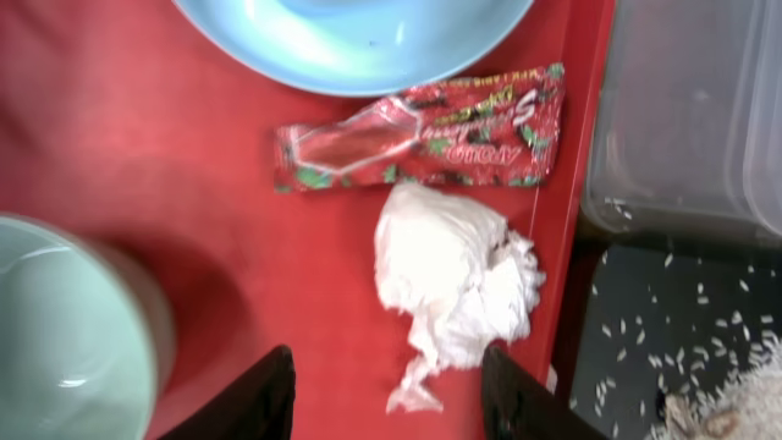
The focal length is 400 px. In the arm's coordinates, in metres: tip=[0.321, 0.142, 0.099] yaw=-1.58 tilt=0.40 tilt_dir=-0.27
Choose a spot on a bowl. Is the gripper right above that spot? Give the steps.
Bowl: at (86, 315)
Spot straight below the gripper: (365, 278)
Error right in the picture ≈ -0.135 m
Error up in the picture ≈ -0.017 m
Picture right, in the arm's axes = (cos(yaw), sin(yaw)) = (cos(-1.58), sin(-1.58)) = (-0.009, -1.000)
Picture up, in the arm's axes = (-sin(yaw), cos(yaw)) = (1.000, -0.009)
Move = error right × picture right + error up × picture up = -0.135 × (-0.009, -1.000) + (-0.017) × (1.000, -0.009) = (-0.016, 0.135) m
New position = tip + move = (0.321, 0.142) + (-0.016, 0.135) = (0.305, 0.277) m
Length of the move = √((-0.016)² + 0.135²) = 0.136 m
Lined up (within 0.02 m)? 0.136 ≥ 0.02, so no
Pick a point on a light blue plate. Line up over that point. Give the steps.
Light blue plate: at (346, 48)
Spot straight below the gripper: (365, 278)
Error right in the picture ≈ -0.010 m
Error up in the picture ≈ 0.112 m
Picture right, in the arm's axes = (cos(yaw), sin(yaw)) = (cos(-1.58), sin(-1.58)) = (-0.009, -1.000)
Picture up, in the arm's axes = (-sin(yaw), cos(yaw)) = (1.000, -0.009)
Move = error right × picture right + error up × picture up = -0.010 × (-0.009, -1.000) + 0.112 × (1.000, -0.009) = (0.112, 0.009) m
New position = tip + move = (0.321, 0.142) + (0.112, 0.009) = (0.433, 0.151) m
Length of the move = √(0.112² + 0.009²) = 0.112 m
Lined up before the move (within 0.02 m)? 0.112 ≥ 0.02, so no
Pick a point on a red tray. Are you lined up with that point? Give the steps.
Red tray: at (139, 117)
Spot straight below the gripper: (365, 278)
Error right in the picture ≈ -0.109 m
Error up in the picture ≈ 0.078 m
Picture right, in the arm's axes = (cos(yaw), sin(yaw)) = (cos(-1.58), sin(-1.58)) = (-0.009, -1.000)
Picture up, in the arm's axes = (-sin(yaw), cos(yaw)) = (1.000, -0.009)
Move = error right × picture right + error up × picture up = -0.109 × (-0.009, -1.000) + 0.078 × (1.000, -0.009) = (0.079, 0.108) m
New position = tip + move = (0.321, 0.142) + (0.079, 0.108) = (0.400, 0.250) m
Length of the move = √(0.079² + 0.108²) = 0.134 m
Lined up (within 0.02 m)? 0.134 ≥ 0.02, so no
